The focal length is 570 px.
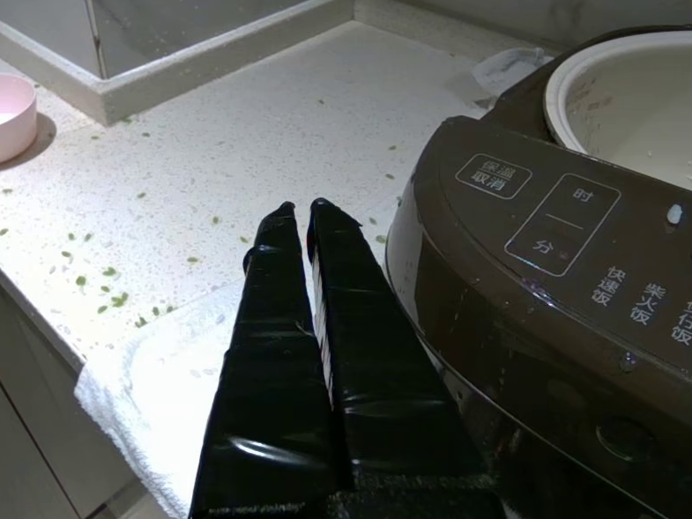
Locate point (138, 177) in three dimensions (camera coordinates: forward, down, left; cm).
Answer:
(51.1, -7.8, 19.7)

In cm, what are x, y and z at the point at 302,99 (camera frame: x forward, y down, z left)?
(63.7, -18.3, 5.1)

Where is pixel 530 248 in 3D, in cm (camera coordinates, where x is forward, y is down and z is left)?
(19.2, -0.4, -5.8)

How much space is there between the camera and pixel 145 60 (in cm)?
58.1

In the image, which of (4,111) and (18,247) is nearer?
(18,247)

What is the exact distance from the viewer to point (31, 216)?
1.511 ft

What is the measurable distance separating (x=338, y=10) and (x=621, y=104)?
0.504 m

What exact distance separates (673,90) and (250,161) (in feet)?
1.108

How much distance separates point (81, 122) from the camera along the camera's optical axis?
570 millimetres

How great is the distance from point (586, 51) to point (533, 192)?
0.628ft

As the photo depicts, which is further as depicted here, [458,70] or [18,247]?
[458,70]

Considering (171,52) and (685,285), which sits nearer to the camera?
(685,285)

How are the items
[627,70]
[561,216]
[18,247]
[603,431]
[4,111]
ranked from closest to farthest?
[603,431] < [561,216] < [627,70] < [18,247] < [4,111]

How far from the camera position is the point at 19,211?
46.3 centimetres

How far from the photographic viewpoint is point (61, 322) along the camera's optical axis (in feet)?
1.257

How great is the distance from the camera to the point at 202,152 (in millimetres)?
548

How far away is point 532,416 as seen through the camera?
0.615ft

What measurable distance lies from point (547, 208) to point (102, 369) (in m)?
0.285

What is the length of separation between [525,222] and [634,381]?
60mm

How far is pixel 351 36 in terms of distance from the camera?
76.6cm

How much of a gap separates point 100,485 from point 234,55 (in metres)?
0.759

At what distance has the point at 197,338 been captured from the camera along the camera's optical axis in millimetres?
376

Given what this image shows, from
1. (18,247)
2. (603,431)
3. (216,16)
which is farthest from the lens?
(216,16)
